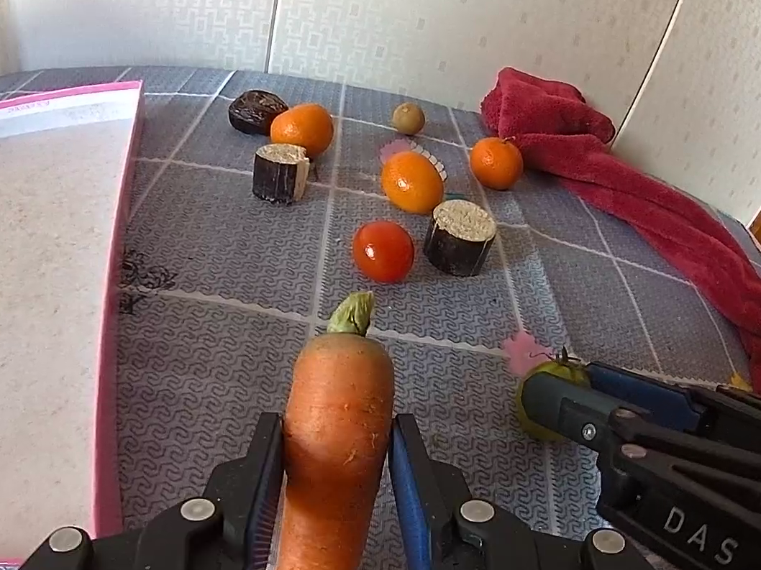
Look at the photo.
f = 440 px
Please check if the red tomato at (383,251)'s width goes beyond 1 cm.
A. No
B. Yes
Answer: B
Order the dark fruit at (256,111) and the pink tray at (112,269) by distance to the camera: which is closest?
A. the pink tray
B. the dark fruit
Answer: A
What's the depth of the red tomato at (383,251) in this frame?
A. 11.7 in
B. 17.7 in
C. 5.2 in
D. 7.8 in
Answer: D
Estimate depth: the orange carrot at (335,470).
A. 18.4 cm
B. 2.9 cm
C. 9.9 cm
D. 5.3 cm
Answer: C
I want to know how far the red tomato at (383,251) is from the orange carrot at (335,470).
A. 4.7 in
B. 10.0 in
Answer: A
